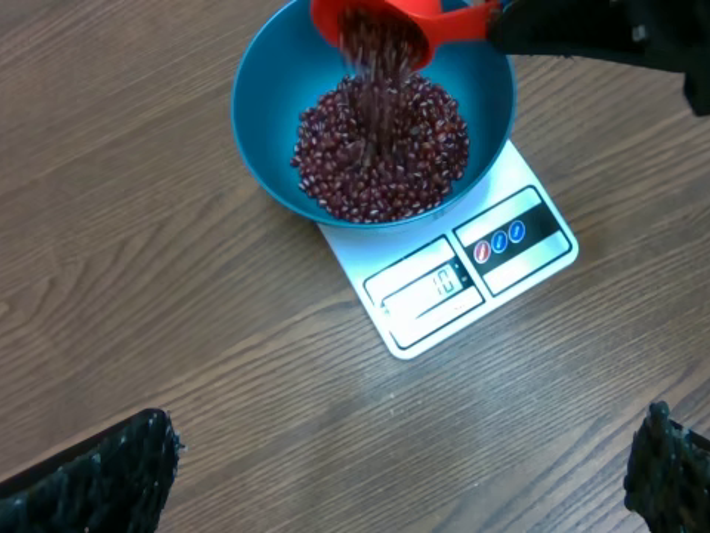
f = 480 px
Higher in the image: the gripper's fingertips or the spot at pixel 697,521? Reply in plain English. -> In the image, the gripper's fingertips appear higher than the spot at pixel 697,521.
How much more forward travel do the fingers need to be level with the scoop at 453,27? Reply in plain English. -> About 170 mm, forward only.
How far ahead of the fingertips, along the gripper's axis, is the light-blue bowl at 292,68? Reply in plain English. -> Around 278 mm forward.
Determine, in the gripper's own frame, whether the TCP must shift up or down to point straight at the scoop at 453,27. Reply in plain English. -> It's up in the gripper's frame.
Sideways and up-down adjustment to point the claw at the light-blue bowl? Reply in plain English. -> Slide 79 mm left and 51 mm up.
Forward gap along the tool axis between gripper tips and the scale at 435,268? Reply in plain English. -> 231 mm in the pointing direction.
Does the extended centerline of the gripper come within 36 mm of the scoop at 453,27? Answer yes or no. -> No.
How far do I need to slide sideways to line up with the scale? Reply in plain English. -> Looks like 18 mm right.
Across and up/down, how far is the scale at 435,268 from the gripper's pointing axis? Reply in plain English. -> Move 18 mm right and 76 mm down.
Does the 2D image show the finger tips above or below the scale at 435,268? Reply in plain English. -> The finger tips appear below the scale at 435,268 in the 2D image.
